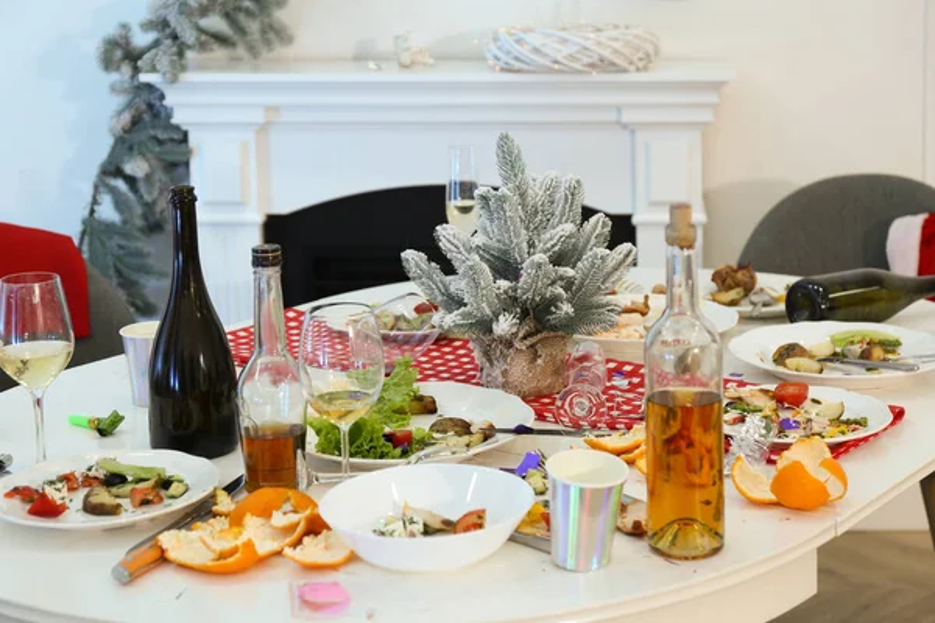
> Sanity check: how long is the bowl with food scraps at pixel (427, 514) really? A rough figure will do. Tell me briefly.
0.2 m or so.
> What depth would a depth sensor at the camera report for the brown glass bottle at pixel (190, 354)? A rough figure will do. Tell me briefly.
Roughly 2.1 m.
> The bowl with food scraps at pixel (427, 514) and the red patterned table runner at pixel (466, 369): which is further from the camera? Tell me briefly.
The red patterned table runner is the more distant one.
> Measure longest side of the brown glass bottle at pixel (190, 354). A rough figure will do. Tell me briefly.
Estimated 0.3 m.
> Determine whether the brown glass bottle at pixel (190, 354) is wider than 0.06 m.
Yes.
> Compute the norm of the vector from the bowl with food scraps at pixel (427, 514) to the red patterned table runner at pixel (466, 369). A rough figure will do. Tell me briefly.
Roughly 0.6 m.
